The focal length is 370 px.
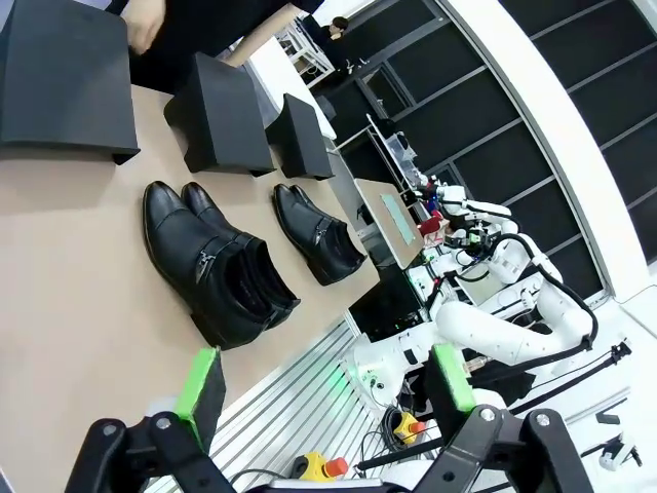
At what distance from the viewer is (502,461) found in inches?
3.89

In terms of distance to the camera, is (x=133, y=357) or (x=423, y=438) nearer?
(x=133, y=357)

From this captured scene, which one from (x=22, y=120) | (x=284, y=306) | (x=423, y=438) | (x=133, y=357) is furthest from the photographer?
(x=423, y=438)

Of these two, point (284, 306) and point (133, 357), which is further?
point (284, 306)

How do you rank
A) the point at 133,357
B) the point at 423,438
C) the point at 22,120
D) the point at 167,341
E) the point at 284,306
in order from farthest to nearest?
the point at 423,438
the point at 284,306
the point at 167,341
the point at 133,357
the point at 22,120

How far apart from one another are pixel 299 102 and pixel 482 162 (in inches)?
153.69

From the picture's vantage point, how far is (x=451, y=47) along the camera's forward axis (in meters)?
4.11

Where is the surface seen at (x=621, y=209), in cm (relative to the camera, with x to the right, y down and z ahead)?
(346.5, -50.9, 340.3)

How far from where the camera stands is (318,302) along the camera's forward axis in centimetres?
83.1

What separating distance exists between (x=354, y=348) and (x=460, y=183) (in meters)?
3.93

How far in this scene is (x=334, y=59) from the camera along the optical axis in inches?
183.34

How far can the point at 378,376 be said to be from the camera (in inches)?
41.87

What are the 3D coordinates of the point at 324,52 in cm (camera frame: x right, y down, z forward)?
(-4.0, -264.0, 445.7)

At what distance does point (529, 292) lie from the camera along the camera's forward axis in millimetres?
3042

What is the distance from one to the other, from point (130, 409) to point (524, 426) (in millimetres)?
391

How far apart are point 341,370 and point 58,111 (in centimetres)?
92.7

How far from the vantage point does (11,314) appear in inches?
10.64

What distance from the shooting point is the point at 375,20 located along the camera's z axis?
14.460 feet

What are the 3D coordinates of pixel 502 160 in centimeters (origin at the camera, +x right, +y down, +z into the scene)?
(218.2, -114.3, 421.6)

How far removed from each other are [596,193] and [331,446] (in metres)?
4.30

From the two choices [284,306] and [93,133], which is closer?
[93,133]

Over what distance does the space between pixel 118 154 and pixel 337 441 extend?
790mm

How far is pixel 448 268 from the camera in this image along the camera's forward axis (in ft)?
7.31
